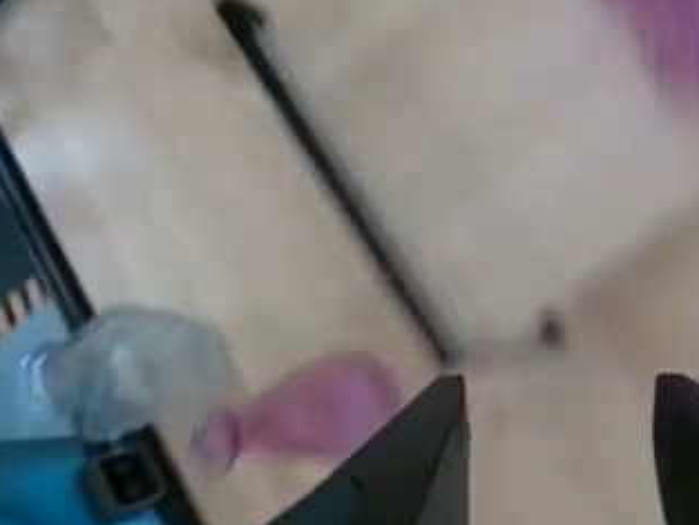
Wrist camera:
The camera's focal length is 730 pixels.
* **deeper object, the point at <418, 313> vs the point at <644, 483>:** the point at <644, 483>
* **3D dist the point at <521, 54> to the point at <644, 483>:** 10.3 inches
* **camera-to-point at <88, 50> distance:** 25.4 inches
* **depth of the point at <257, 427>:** 16.0 inches
